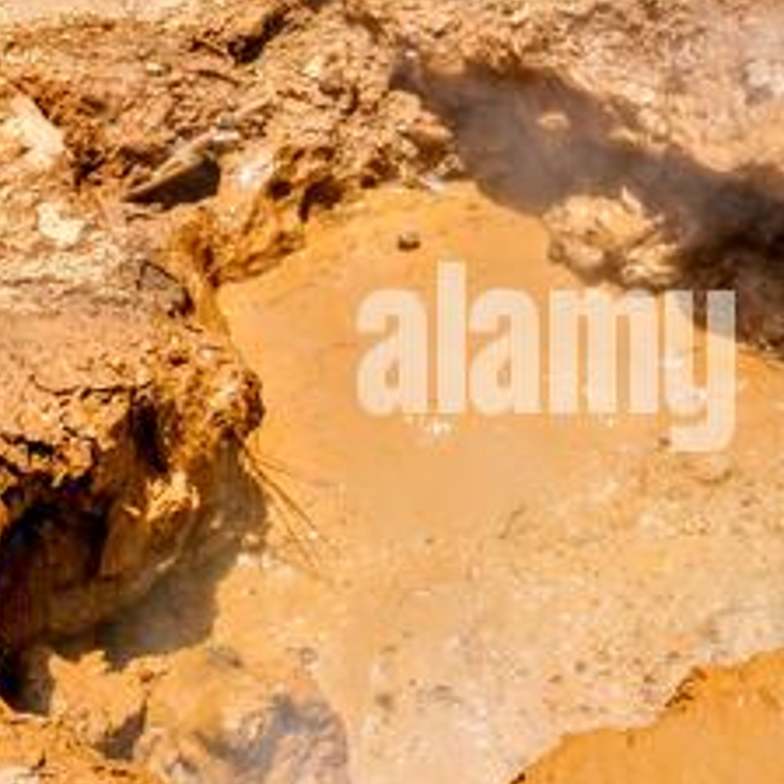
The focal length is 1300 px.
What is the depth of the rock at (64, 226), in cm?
566.0
